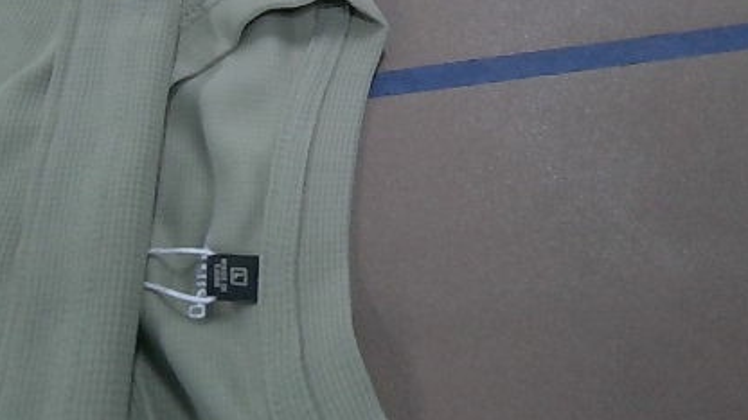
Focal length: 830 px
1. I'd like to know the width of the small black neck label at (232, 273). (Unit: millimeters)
14
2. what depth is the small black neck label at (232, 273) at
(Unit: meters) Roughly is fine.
0.24
